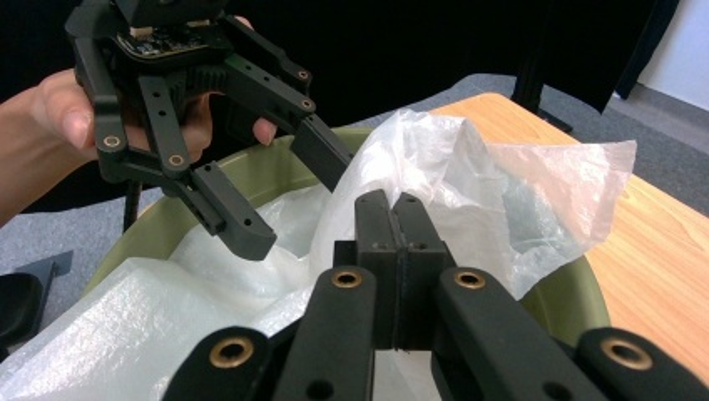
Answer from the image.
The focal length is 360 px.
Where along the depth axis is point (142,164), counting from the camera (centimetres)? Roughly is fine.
15 centimetres.
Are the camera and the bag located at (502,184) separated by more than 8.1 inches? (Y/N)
N.
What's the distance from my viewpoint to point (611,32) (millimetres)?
1146 millimetres.
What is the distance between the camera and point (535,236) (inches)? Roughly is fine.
6 inches.
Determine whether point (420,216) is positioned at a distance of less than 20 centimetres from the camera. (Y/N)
Y.
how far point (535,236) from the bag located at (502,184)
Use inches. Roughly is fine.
1 inch.
